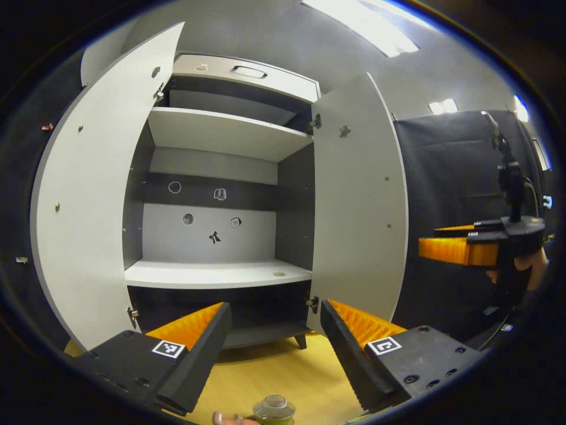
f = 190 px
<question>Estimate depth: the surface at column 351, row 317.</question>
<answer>I'd say 11 centimetres.</answer>
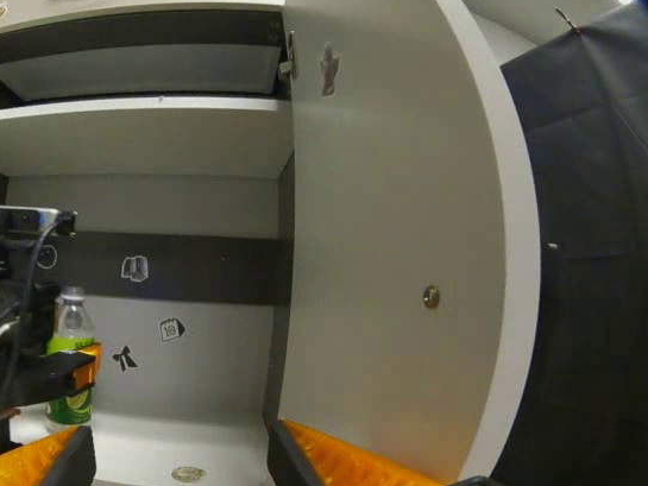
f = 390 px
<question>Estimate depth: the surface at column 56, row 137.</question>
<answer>I'd say 38 centimetres.</answer>
